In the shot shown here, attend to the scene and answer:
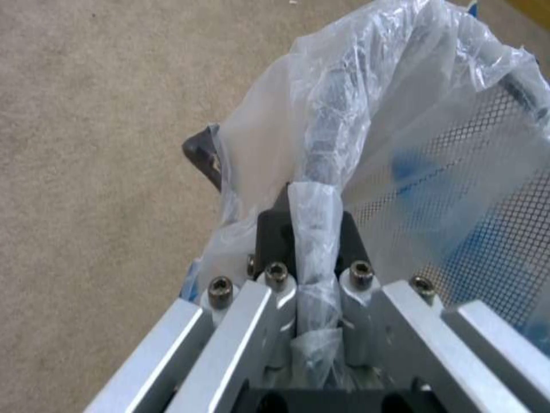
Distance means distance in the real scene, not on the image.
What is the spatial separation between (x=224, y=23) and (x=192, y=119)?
0.747 feet

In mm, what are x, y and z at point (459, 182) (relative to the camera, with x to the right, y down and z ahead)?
(135, -14, 205)

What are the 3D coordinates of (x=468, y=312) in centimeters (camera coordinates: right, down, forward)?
(5.4, 2.2, 7.8)

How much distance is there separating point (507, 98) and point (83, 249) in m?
0.479

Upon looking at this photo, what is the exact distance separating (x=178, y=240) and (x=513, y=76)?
414 mm

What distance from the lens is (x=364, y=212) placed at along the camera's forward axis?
23.5 cm

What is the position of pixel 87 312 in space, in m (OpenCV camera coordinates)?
(-0.245, 0.102, 0.367)

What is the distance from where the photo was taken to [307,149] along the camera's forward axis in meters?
0.117

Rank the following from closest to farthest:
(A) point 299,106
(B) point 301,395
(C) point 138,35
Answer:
(B) point 301,395, (A) point 299,106, (C) point 138,35

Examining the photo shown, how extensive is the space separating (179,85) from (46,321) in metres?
0.360

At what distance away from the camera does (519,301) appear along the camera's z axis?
7.87 inches

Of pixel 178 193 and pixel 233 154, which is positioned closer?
pixel 233 154

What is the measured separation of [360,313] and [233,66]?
0.577 m

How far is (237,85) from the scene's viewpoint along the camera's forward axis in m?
0.581

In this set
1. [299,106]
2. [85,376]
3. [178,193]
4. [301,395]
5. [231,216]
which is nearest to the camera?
[301,395]

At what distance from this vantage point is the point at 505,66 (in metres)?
0.156

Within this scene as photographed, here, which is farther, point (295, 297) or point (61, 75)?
point (61, 75)

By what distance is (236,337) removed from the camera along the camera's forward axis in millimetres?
74

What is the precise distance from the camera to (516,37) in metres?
1.057

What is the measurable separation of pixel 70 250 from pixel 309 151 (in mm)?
410

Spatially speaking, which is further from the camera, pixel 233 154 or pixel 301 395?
pixel 233 154

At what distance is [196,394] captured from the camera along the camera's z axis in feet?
0.199

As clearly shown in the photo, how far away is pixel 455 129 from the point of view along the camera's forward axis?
0.185 metres
